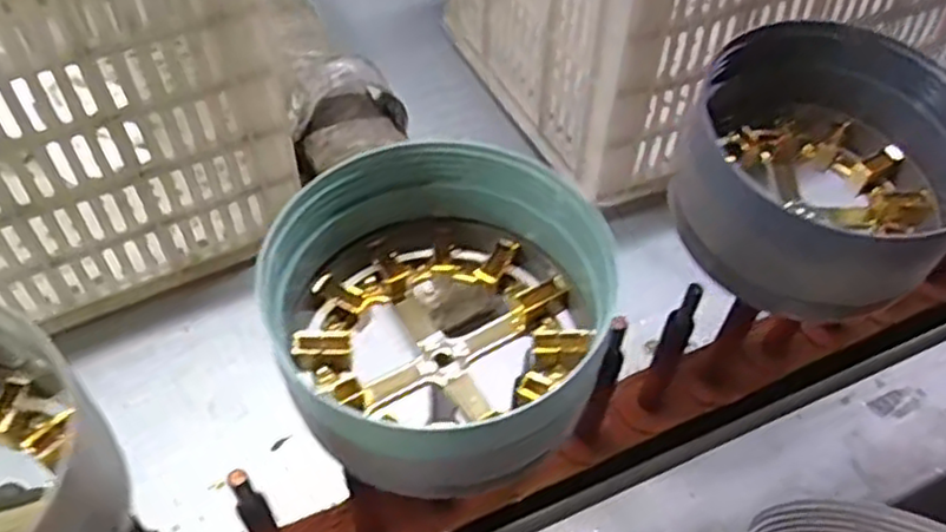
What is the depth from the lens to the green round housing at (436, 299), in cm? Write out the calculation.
Edges: (255, 292), (618, 292)
True size across the line of sight ≈ 15.5 cm
Apparent size = 618 - 255 = 363 px
Focal length ≈ 810 px
Distance from the camera = focal length * true size / apparent size = 810 * 15.5 / 363 = 34.6 cm
